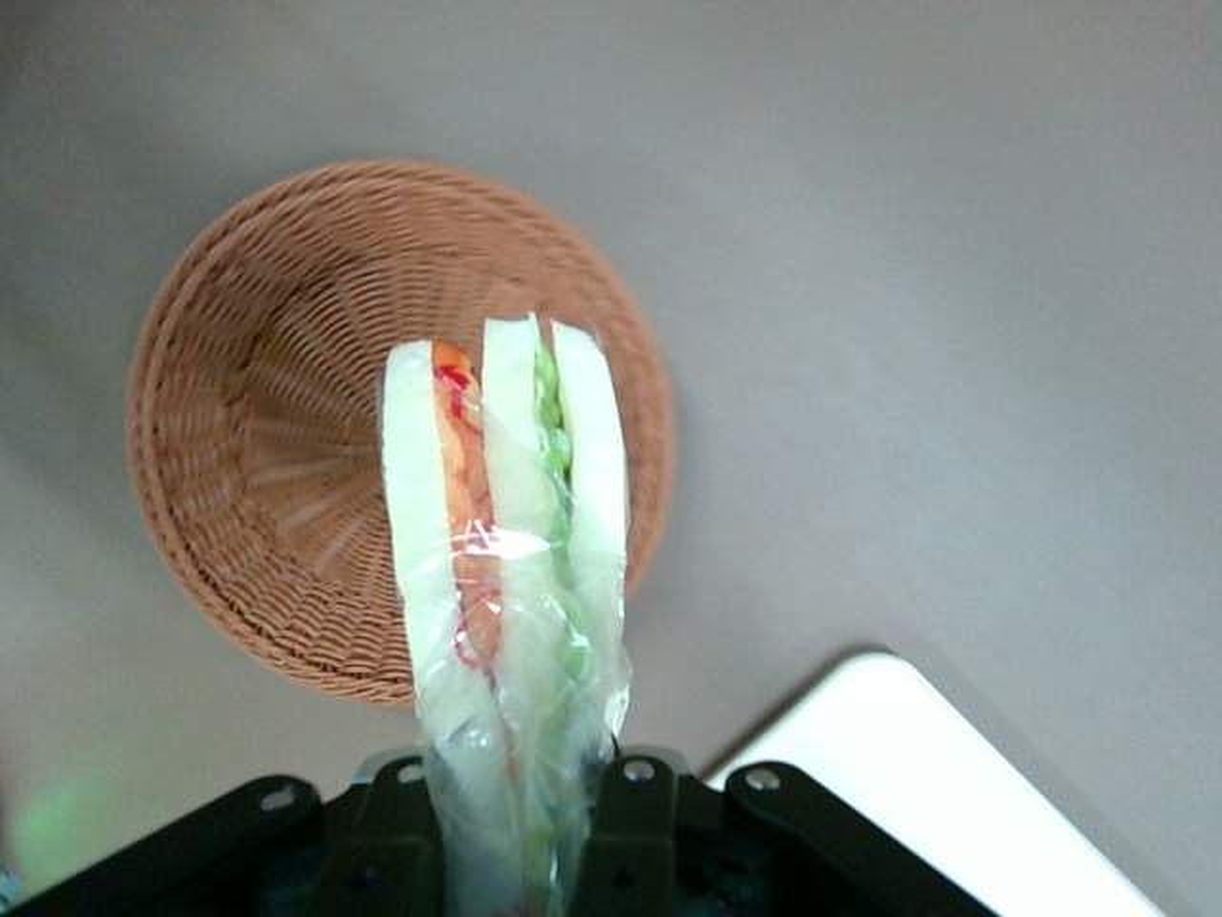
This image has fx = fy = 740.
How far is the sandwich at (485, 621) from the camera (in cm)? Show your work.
Real span: about 3.9 cm
Edges: (407, 631), (623, 606)
Span in the image = sqrt((623 - 407)^2 + (631 - 606)^2) = 217 px
Distance = focal length * real span / span in the image = 740 * 3.9 / 217 = 13.3 cm
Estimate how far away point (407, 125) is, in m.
0.412
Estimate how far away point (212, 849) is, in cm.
9.7
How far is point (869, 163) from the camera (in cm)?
41.0
